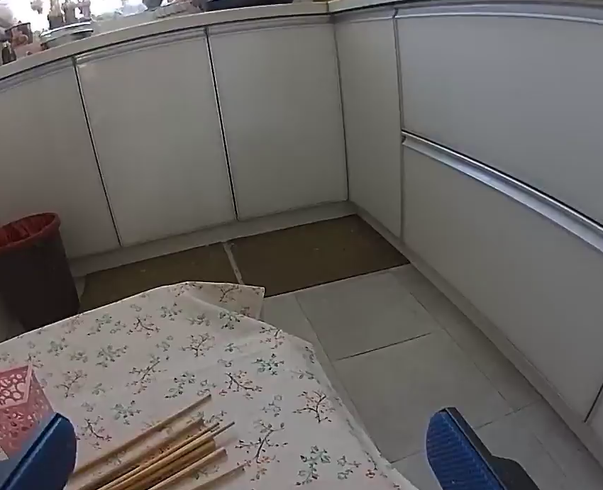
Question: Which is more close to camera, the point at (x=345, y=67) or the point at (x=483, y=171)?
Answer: The point at (x=483, y=171).

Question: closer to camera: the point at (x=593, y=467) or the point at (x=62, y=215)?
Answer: The point at (x=593, y=467).

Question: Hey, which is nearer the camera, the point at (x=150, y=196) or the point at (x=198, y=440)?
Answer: The point at (x=198, y=440).

